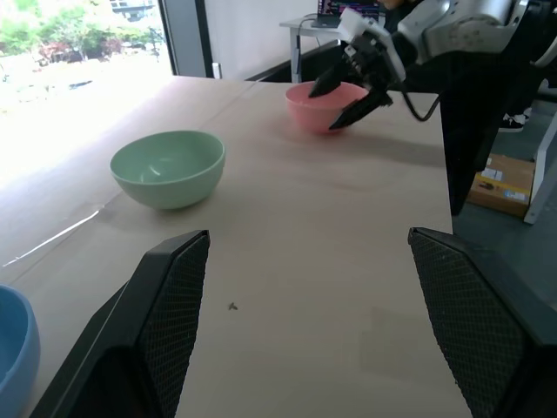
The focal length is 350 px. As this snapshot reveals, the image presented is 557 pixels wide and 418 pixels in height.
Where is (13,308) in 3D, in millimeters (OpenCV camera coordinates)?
(-178, 67, 225)

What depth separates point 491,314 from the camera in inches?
2.56

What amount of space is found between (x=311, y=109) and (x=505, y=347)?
1.553 ft

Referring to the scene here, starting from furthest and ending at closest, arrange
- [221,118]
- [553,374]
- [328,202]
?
[221,118] → [328,202] → [553,374]

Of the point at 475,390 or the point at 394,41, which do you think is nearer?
the point at 475,390

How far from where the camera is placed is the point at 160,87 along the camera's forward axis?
31.54 inches

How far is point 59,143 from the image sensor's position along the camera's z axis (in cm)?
55.7

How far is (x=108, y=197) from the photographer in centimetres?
41.8

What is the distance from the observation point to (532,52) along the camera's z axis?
1.237ft

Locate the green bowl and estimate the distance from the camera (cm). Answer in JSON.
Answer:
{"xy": [168, 168], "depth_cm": 43.4}

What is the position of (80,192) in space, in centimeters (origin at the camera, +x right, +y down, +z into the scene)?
(-25.5, -2.2, 43.3)

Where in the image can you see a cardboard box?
(505, 178)

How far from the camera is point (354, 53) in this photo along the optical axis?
16.02 inches

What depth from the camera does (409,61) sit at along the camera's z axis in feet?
1.39

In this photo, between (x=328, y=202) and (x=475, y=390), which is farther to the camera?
(x=328, y=202)

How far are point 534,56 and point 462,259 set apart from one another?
0.43 metres

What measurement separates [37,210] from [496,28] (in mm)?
562

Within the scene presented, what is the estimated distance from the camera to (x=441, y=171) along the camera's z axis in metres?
0.42

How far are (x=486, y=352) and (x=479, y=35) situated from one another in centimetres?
42.4
